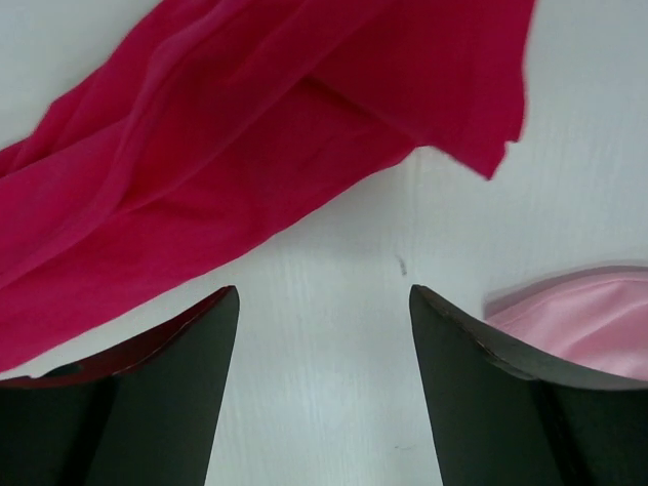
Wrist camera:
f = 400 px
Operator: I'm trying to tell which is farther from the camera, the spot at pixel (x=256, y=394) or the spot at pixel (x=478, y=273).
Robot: the spot at pixel (x=256, y=394)
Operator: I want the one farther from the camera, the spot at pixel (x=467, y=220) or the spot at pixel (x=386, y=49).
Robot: the spot at pixel (x=467, y=220)
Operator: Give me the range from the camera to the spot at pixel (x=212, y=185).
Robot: 19.8 centimeters
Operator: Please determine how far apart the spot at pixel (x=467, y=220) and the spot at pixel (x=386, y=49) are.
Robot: 10.0 centimeters
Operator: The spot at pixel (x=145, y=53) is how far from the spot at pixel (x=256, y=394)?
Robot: 21.4 centimeters
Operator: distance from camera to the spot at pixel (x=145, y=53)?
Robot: 18.6 centimeters
